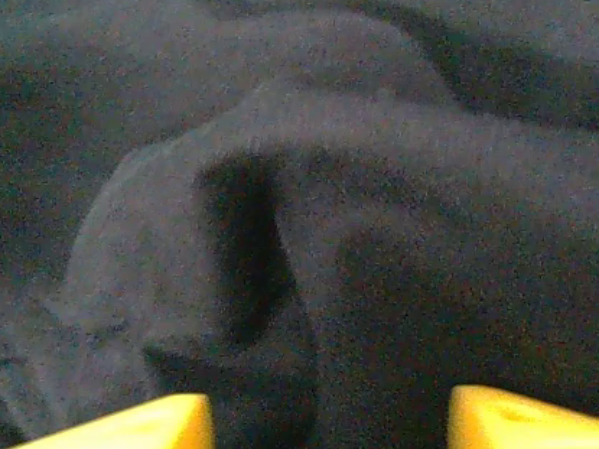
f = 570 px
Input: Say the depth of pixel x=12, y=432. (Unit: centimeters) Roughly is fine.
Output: 16 centimeters
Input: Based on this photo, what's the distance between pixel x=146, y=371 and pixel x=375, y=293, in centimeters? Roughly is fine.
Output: 6 centimeters
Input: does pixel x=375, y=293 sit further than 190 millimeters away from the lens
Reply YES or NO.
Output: NO
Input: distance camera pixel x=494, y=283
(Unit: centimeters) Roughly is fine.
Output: 9 centimeters
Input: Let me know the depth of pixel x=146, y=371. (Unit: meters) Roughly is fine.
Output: 0.13 meters
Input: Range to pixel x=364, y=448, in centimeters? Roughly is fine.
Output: 10 centimeters
